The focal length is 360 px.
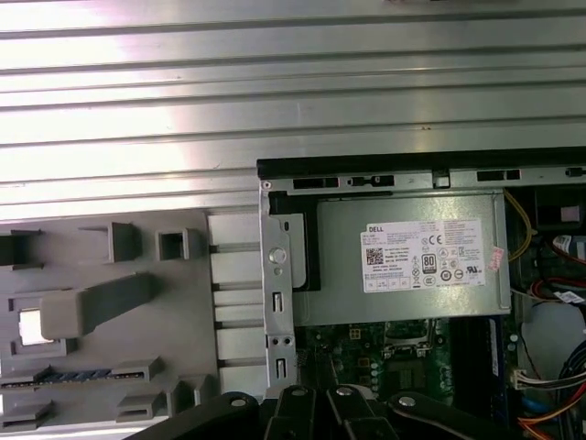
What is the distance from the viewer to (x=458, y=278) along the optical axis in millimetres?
226

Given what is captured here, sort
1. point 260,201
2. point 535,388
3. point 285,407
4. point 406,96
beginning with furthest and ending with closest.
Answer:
point 406,96, point 535,388, point 260,201, point 285,407

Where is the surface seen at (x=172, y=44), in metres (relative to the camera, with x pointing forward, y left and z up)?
(0.387, 0.130, 0.194)

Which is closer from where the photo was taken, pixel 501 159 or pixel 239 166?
pixel 501 159

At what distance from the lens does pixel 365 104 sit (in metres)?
0.39

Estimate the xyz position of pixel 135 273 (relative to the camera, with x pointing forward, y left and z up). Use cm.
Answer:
(36.8, 16.2, -5.0)

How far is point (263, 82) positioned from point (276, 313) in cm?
27.2

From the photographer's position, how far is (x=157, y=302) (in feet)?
1.22

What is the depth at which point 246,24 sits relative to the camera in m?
0.39

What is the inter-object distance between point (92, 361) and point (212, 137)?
0.26m

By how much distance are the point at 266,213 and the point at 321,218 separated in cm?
3.5

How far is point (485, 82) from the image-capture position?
0.39 metres

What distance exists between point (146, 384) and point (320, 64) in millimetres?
382

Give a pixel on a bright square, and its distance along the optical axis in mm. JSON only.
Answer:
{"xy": [29, 324], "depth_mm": 354}

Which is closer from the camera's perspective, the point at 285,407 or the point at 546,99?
the point at 285,407

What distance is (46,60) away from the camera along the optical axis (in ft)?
1.26

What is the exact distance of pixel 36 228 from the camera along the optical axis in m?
0.37

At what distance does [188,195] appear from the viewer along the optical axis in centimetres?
38.2
